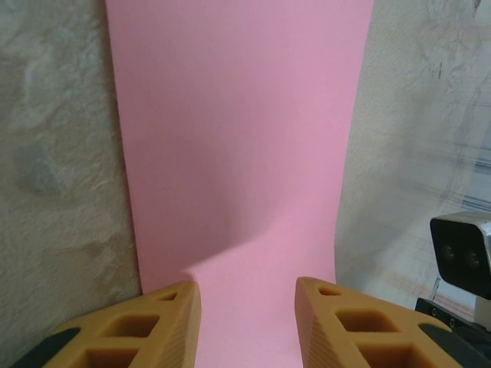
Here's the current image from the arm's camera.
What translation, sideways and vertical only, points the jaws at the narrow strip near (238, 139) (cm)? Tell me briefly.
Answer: About 0.2 centimeters left and 4.4 centimeters up.
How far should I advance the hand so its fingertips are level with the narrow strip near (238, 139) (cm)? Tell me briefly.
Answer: Roughly 1.7 centimeters.
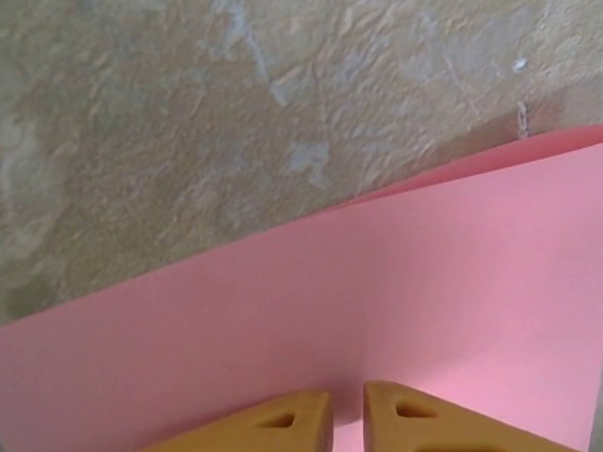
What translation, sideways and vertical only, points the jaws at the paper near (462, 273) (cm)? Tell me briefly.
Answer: About 2.0 centimeters right and 1.8 centimeters up.
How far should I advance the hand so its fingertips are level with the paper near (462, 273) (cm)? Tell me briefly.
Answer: Roughly 1.1 centimeters.
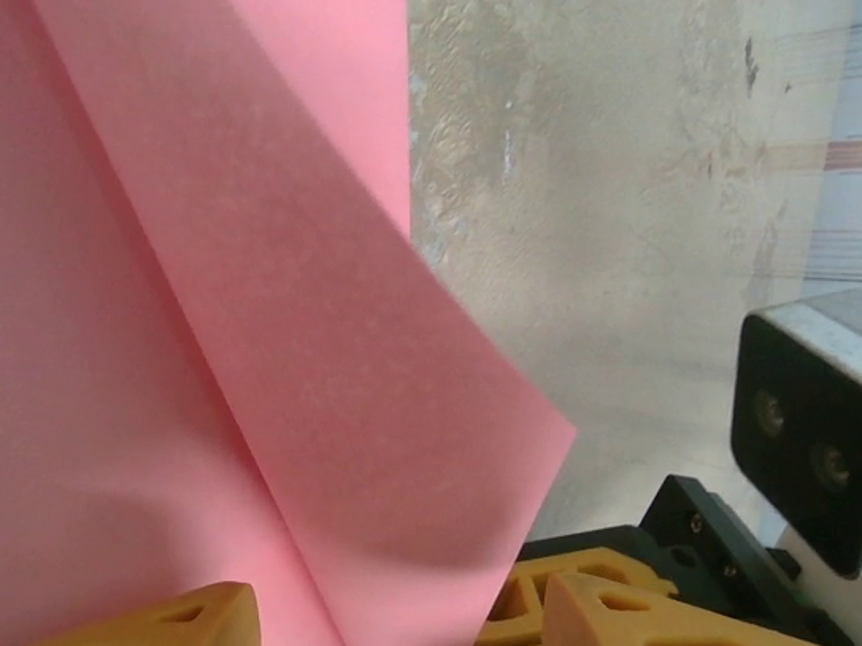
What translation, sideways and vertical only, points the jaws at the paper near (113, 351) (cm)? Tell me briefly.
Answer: About 3.9 centimeters left and 3.8 centimeters up.
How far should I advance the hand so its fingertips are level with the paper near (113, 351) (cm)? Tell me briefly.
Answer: Roughly 0.8 centimeters.
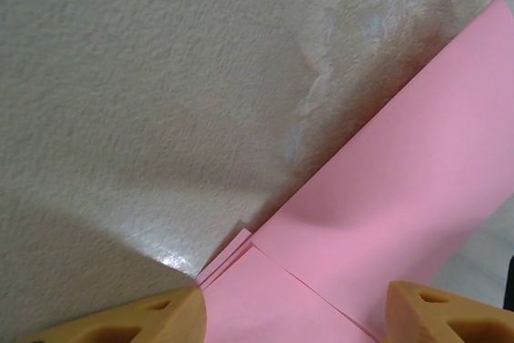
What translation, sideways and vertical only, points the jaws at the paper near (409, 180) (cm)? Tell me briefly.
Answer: About 4.3 centimeters right and 1.2 centimeters up.
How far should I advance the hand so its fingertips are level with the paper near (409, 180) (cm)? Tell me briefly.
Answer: Roughly 4.4 centimeters.
